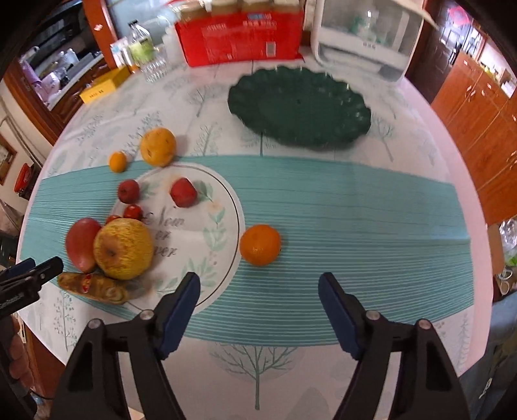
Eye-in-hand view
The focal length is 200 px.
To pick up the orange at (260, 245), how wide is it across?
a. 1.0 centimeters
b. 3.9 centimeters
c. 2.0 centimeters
b

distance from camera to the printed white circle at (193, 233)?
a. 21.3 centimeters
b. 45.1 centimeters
a

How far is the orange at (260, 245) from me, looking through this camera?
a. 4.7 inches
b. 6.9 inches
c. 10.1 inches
b

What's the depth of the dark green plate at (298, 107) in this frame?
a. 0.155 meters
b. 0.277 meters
b

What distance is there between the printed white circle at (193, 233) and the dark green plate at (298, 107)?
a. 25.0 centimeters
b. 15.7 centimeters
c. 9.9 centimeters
a

